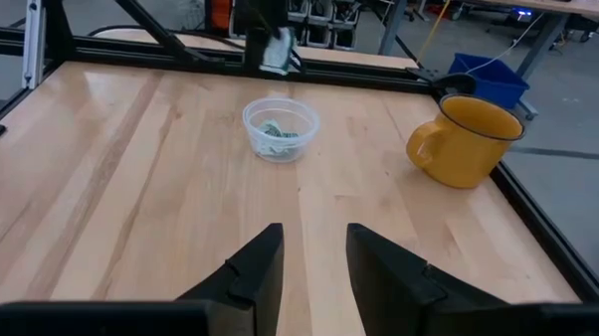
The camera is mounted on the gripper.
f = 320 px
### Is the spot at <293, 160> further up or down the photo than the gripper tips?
In the photo, the spot at <293, 160> appears further up.

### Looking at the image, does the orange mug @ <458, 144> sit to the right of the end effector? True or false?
true

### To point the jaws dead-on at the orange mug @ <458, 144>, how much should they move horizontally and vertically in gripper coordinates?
Shift 216 mm to the right and 46 mm down.

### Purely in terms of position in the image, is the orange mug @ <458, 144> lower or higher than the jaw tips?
The orange mug @ <458, 144> is higher in the image.

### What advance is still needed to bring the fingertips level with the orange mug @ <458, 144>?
307 mm ahead.

